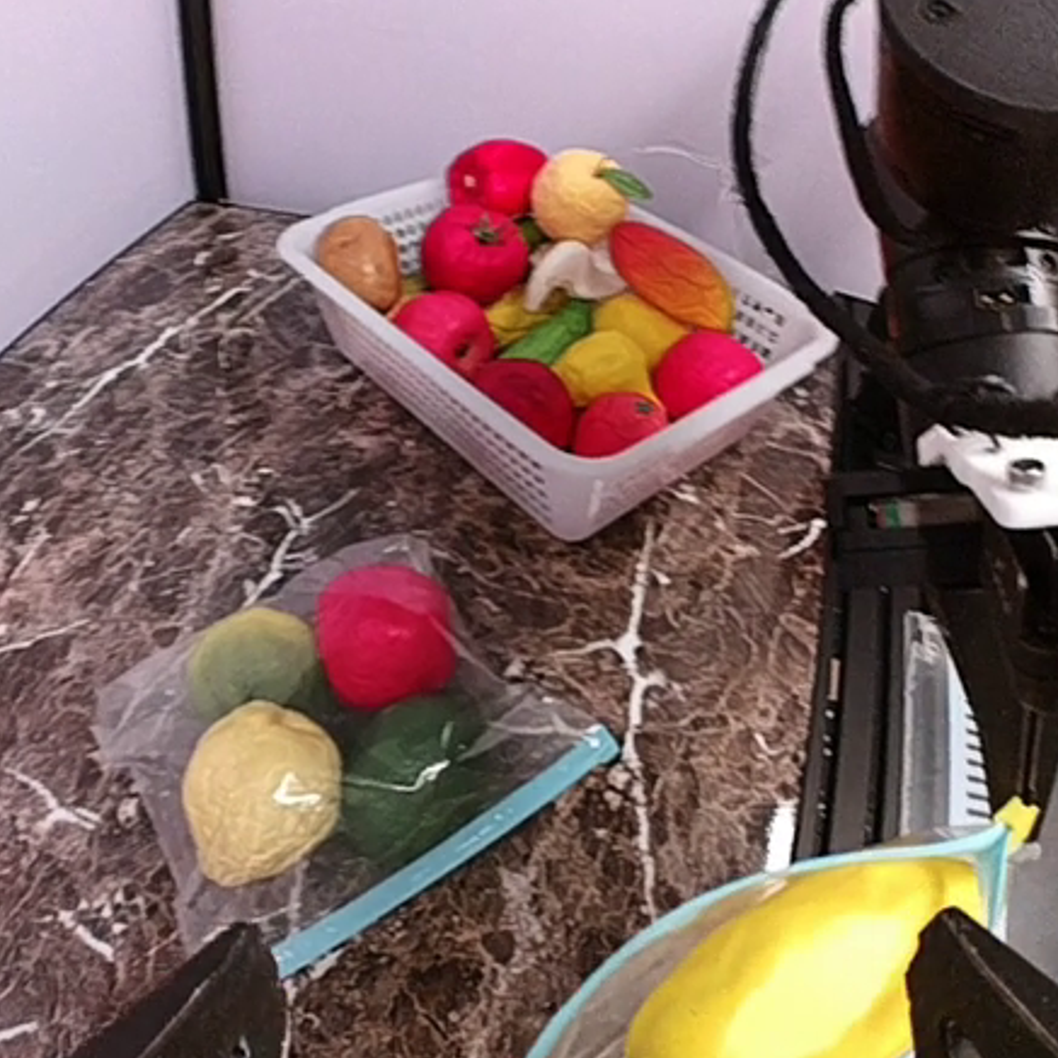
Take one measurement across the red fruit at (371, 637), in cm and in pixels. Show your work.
True span ≈ 6.5 cm
Endpoints: (317, 644), (450, 628)
Span in pixels = √((450 − 317)² + (644 − 628)²) = 134 px
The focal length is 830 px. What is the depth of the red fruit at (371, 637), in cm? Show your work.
Distance from the camera = focal length × true span / span in pixels = 830 × 6.5 / 134 = 40.3 cm
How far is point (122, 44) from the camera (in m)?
0.65
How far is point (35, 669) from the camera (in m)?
0.41
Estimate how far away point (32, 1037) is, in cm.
27.7
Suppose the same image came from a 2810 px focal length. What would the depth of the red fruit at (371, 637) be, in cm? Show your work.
Distance from the camera = focal length × true span / span in pixels = 2810 × 6.5 / 134 = 136.3 cm
